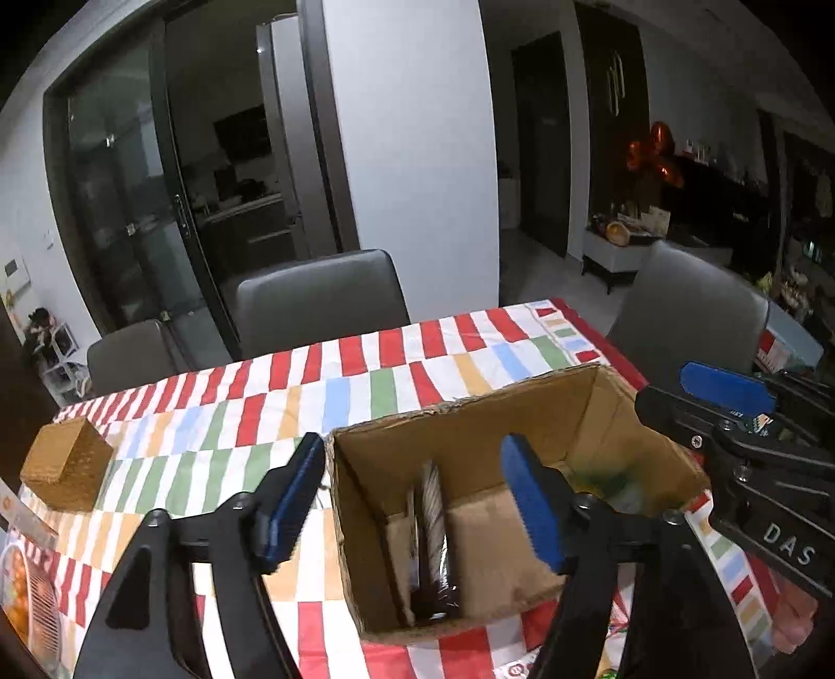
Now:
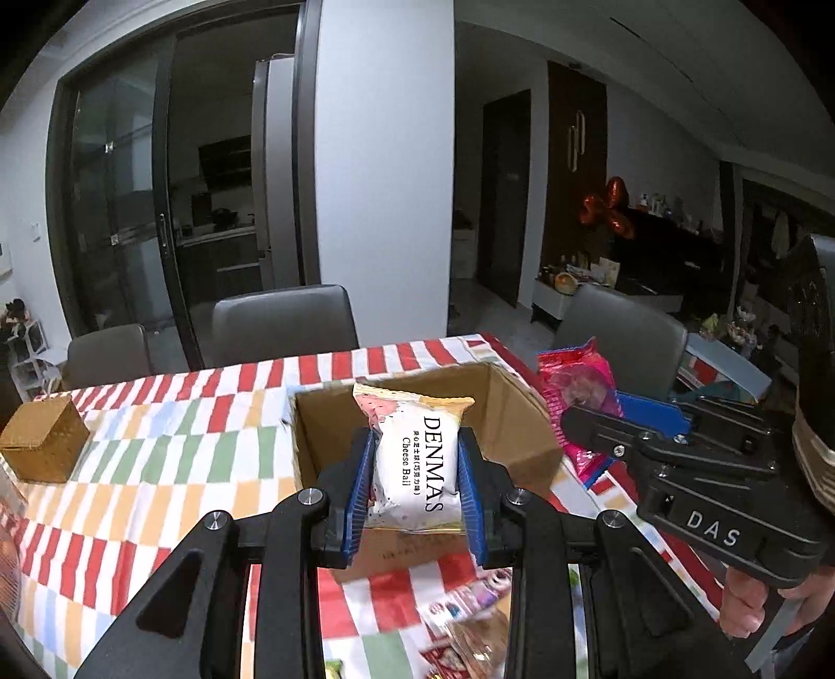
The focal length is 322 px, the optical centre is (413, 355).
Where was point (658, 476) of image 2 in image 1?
on the gripper
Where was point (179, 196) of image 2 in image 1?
[200, 174]
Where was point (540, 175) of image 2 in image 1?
[581, 120]
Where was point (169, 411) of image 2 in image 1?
[193, 420]
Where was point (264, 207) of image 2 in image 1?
[288, 171]
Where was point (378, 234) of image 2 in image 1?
[417, 188]
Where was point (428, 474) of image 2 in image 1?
out of view
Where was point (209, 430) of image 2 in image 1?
[238, 442]
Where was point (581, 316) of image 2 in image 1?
[653, 278]
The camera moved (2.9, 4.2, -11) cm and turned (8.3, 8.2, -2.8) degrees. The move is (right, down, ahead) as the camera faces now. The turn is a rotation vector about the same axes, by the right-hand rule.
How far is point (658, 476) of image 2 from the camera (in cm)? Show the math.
Match in image 1: it moves with the camera, so can't triangulate
Estimated depth ≈ 7.7 cm
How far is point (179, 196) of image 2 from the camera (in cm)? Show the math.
Match in image 1: (200, 174)
Lens distortion: too large to triangulate
Estimated depth ≈ 247.8 cm
